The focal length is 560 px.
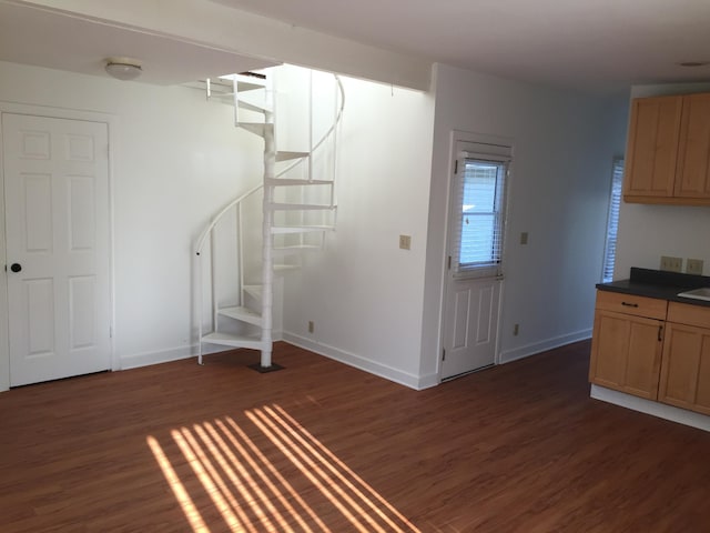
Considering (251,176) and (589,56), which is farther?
(251,176)

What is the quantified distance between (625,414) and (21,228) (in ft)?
15.6

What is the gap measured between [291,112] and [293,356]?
2.39 m

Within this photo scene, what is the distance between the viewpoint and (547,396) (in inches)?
180

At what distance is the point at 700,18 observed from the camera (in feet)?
9.55

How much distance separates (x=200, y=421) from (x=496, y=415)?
2.12 m

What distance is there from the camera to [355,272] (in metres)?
5.06

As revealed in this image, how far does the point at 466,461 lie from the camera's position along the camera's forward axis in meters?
3.40

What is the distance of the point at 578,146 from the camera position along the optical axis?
5.70 metres

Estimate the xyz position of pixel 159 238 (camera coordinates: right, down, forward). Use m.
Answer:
(-1.73, -0.25, 4.95)

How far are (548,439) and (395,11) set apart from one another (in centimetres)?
286

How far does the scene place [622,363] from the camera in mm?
4316

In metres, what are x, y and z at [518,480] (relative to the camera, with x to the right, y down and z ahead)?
(0.93, 1.22, 3.20)

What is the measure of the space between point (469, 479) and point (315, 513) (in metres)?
0.93

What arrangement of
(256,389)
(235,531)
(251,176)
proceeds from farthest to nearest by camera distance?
(251,176) > (256,389) > (235,531)

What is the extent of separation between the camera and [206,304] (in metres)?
5.36

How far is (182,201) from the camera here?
5059mm

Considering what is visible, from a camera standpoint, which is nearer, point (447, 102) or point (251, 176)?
point (447, 102)

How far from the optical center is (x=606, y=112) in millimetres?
5930

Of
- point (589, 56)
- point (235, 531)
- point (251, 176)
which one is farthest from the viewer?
point (251, 176)

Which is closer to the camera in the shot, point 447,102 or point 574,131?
point 447,102

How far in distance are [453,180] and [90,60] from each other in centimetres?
278

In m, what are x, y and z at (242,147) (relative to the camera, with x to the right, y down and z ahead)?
(-1.08, -1.15, 5.41)
